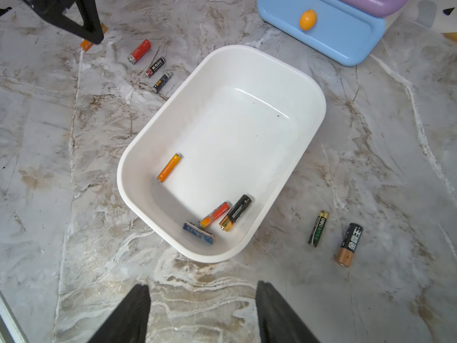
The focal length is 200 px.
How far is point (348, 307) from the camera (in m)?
0.227
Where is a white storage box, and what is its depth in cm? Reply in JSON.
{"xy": [231, 124], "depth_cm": 30.6}
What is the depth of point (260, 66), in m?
0.278
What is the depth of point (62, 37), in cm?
39.5
